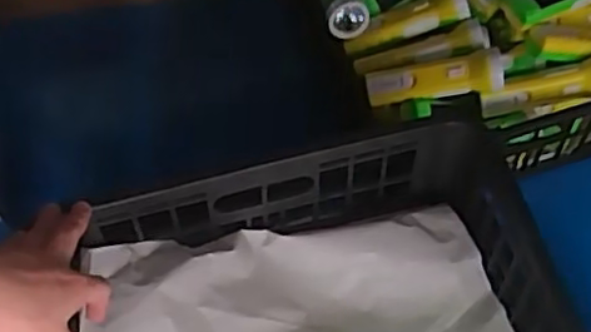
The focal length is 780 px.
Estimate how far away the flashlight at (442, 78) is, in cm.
97.6
